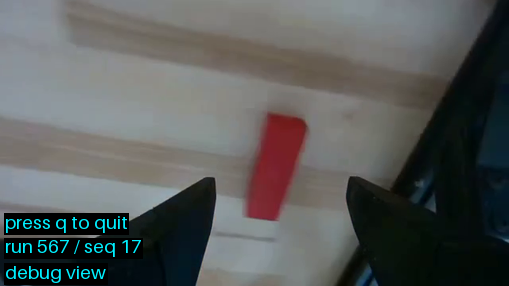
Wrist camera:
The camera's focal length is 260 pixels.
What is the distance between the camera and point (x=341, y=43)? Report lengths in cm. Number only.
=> 14
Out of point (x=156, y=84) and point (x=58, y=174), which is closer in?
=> point (x=156, y=84)
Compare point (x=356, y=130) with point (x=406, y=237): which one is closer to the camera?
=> point (x=406, y=237)
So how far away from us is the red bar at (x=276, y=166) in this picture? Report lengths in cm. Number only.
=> 17
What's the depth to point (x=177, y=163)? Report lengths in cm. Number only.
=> 18
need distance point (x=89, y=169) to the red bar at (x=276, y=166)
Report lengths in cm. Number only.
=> 13
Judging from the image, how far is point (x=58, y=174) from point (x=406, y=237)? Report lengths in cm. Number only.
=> 22
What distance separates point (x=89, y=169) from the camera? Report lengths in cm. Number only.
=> 18
